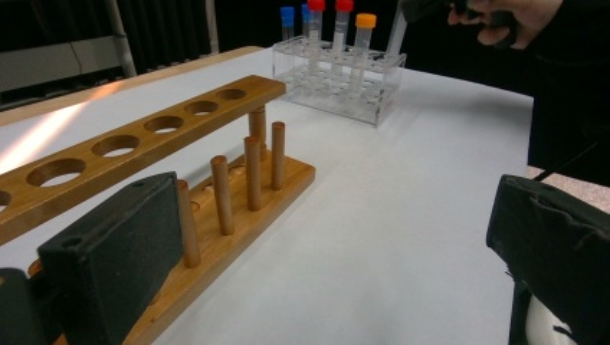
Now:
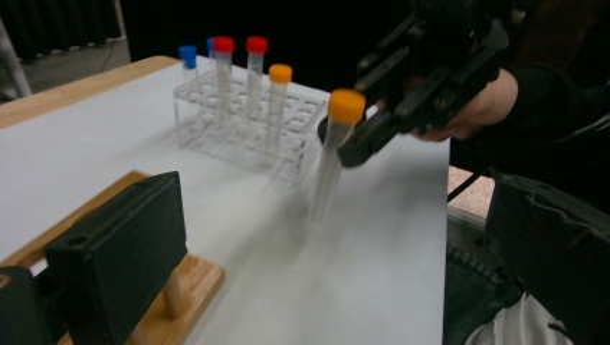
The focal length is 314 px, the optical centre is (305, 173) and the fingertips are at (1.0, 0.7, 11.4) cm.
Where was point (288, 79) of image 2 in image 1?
[372, 24]
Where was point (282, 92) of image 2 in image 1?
[367, 36]
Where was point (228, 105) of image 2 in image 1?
[317, 56]
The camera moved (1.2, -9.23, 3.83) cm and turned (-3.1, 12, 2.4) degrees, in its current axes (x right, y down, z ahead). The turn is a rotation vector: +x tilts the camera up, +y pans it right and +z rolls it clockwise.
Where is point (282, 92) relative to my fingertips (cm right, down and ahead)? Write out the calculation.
Same point in image 1: (367, 36)
Lens distortion: small
With the camera's turn undone = (367, 36) rotated by (3.1, -12, -2.4) degrees = (295, 17)
Shift in y = 17 - 92 = -75 px
Pixels from centre = 17 - 173 = -156 px
Depth = (focal length * move down - pixels from centre * move ahead) / shift = (314 * (-9.23) - (-156) * 3.83) / (-75) = (-2898.22 - (-597.48)) / (-75) = -2300.74 / (-75) = 30.7 cm
Right of the camera = (x - centre x) * depth / focal length = (282 - 305) * 30.7 / 314 = -2.2 cm
Down from the camera = (y - centre y) * depth / focal length = (92 - 173) * 30.7 / 314 = -7.9 cm
From the fingertips = (right, down, depth) - fingertips = (-2.2, -7.9, 30.7) - (1.0, 0.7, 11.4) = (-3.2, -8.6, 19.3) cm
If I closed now, would that point be between the fingertips? no
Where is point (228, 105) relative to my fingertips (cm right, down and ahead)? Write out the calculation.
Same point in image 1: (317, 56)
Lens distortion: small
With the camera's turn undone = (317, 56) rotated by (3.1, -12, -2.4) degrees = (245, 35)
Shift in y = 35 - 105 = -70 px
Pixels from centre = 35 - 173 = -138 px
Depth = (focal length * move down - pixels from centre * move ahead) / shift = (314 * (-9.23) - (-138) * 3.83) / (-70) = (-2898.22 - (-528.54)) / (-70) = -2369.68 / (-70) = 33.9 cm
Right of the camera = (x - centre x) * depth / focal length = (228 - 305) * 33.9 / 314 = -8.3 cm
Down from the camera = (y - centre y) * depth / focal length = (105 - 173) * 33.9 / 314 = -7.3 cm
From the fingertips = (right, down, depth) - fingertips = (-8.3, -7.3, 33.9) - (1.0, 0.7, 11.4) = (-9.3, -8.0, 22.5) cm
If I closed now, would that point be between the fingertips? no
